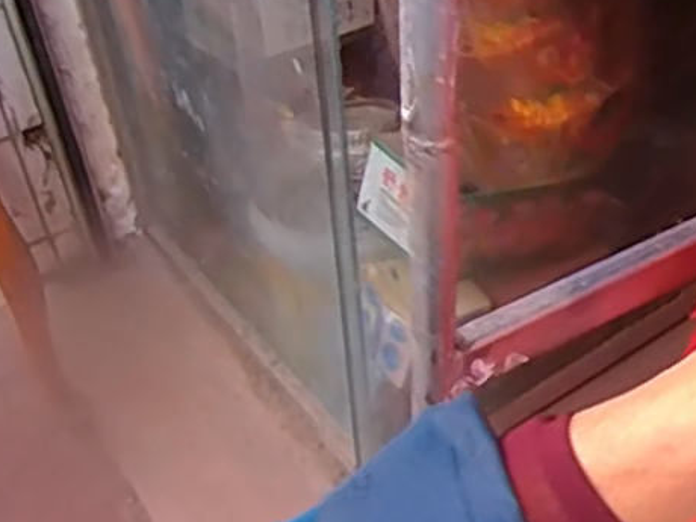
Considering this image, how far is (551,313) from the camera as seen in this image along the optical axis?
1.773 ft

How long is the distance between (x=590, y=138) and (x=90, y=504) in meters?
0.927

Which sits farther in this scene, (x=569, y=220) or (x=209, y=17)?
(x=209, y=17)

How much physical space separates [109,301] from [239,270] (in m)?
0.287

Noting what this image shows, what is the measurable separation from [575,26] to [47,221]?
1142mm

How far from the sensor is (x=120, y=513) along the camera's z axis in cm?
132.3

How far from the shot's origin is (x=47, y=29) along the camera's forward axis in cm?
162.6

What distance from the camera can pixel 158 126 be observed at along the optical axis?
69.64 inches

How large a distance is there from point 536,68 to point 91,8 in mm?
965

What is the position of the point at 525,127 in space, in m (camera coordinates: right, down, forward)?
(0.230, -0.173, 1.127)

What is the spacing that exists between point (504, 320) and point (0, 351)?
134.5 cm

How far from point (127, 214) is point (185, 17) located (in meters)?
0.458

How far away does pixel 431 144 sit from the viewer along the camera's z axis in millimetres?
412

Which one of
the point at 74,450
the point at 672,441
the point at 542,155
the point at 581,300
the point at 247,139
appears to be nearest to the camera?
the point at 672,441

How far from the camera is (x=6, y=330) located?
5.489ft

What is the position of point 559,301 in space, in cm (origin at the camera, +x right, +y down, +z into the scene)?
(13.1, 2.5, 54.2)

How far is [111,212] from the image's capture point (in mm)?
1857

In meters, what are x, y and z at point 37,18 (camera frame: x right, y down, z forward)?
(-0.588, -0.458, 1.593)

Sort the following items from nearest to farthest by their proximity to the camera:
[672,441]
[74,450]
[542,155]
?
[672,441], [542,155], [74,450]

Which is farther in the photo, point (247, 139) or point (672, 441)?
point (247, 139)

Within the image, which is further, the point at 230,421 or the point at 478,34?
the point at 230,421

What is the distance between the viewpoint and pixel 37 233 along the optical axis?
5.771 feet

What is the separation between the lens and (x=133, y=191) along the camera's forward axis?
1.854m
